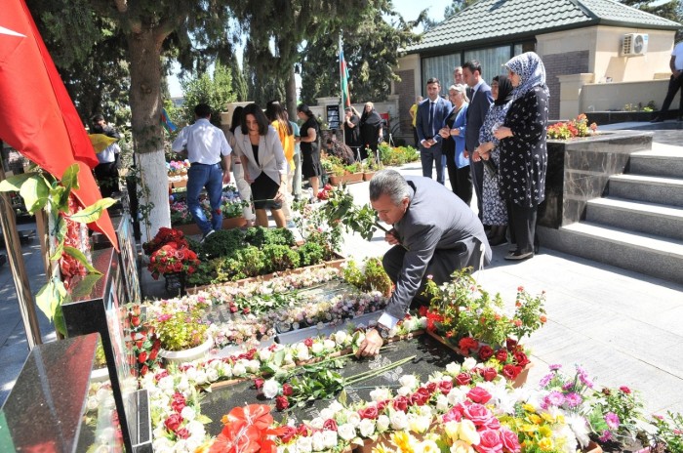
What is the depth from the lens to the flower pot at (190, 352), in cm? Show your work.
Opposite edges: (160, 357), (213, 343)
True size across the line of sight ≈ 33.8 cm
Size in pixels = √((213 - 160)² + (357 - 343)²) = 55 px
Focal length ≈ 510 px
Distance = focal length × true size / size in pixels = 510 × 33.8 / 55 = 313.4 cm
